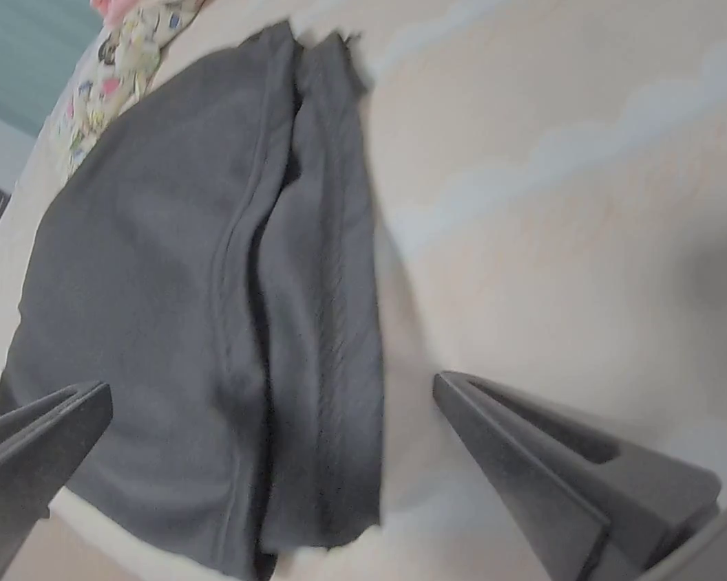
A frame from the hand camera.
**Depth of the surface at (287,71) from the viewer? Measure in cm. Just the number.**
12.7

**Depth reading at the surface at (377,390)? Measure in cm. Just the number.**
9.9

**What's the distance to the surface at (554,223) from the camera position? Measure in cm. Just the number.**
8.8

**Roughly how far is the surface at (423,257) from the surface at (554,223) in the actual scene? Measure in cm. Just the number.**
3.6

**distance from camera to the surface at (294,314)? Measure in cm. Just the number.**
10.0

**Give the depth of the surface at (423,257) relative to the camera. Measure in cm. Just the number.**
10.3

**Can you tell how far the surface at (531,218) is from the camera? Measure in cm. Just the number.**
9.1

